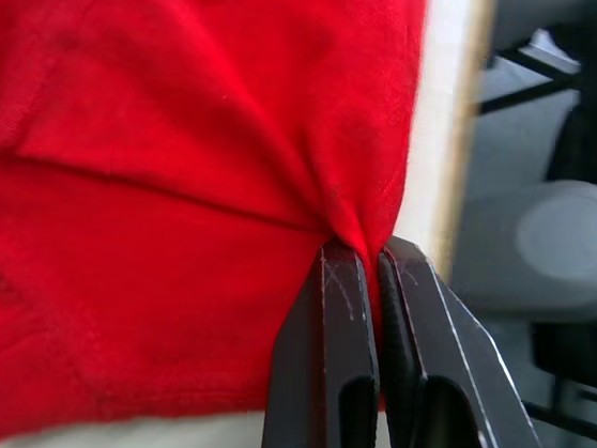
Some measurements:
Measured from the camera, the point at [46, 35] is 0.10 m away.
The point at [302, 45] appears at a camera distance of 0.10 m.
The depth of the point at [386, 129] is 0.09 m.
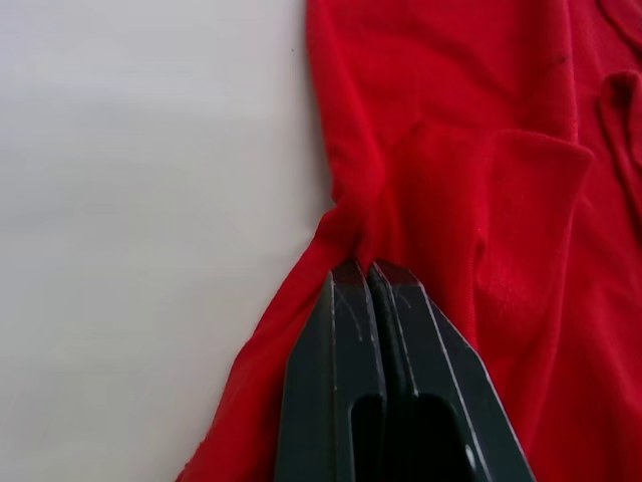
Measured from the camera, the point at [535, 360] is 0.09 m away.
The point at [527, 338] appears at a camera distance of 0.09 m.
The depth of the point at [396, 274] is 0.08 m.
